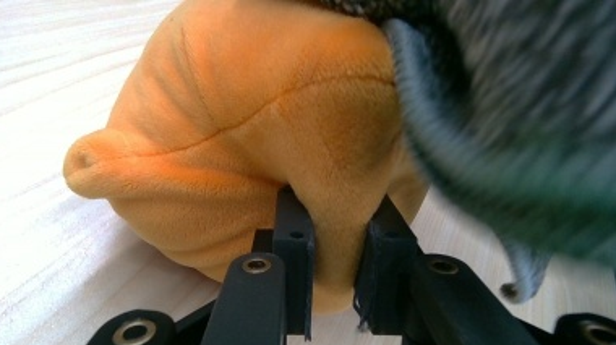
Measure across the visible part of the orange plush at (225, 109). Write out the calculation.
Actual size ≈ 7.4 cm
Edges: (144, 52), (372, 213)
Size in pixels = √((372 − 144)² + (213 − 52)²) = 279 px
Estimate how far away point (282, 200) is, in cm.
9.2
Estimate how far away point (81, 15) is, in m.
0.22
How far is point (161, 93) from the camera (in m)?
0.09
